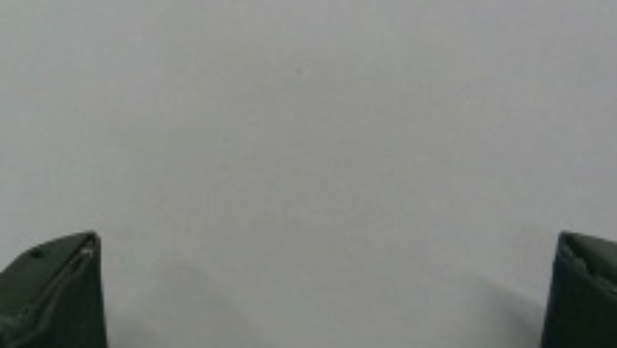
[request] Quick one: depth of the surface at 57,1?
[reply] approximately 15.3 cm
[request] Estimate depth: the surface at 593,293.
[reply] approximately 8.1 cm
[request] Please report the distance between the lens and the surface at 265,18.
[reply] approximately 15.3 cm
